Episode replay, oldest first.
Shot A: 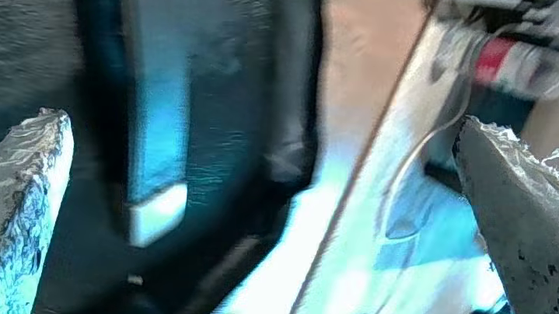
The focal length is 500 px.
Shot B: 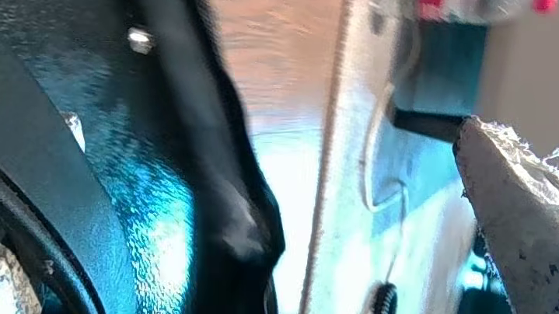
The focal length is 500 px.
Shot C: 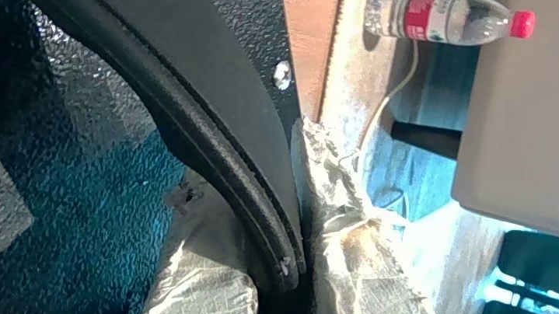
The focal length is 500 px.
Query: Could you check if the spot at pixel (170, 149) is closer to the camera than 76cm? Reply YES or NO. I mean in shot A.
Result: YES
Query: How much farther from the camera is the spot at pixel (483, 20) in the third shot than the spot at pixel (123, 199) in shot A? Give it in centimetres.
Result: 28.3cm
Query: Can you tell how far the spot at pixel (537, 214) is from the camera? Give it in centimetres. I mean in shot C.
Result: 71.3cm
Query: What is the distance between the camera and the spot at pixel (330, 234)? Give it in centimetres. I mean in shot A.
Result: 69.7cm
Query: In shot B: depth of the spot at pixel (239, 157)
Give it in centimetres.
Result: 37.8cm
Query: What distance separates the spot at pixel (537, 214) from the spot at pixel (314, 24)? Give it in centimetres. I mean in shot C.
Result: 39.9cm
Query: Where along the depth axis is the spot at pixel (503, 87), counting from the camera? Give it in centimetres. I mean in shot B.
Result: 71.0cm
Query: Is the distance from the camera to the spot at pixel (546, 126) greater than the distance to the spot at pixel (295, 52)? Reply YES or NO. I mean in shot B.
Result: YES
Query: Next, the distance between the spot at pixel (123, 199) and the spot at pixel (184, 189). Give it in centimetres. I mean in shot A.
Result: 6.1cm
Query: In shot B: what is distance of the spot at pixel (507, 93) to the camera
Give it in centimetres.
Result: 71.0cm
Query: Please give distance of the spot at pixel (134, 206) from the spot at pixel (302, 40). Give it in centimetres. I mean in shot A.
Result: 21.0cm
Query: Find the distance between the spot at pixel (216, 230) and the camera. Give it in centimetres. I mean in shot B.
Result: 38.2cm
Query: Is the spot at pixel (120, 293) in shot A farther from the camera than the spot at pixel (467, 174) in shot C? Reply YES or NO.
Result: NO
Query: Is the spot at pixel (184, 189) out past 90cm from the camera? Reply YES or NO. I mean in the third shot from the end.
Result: NO
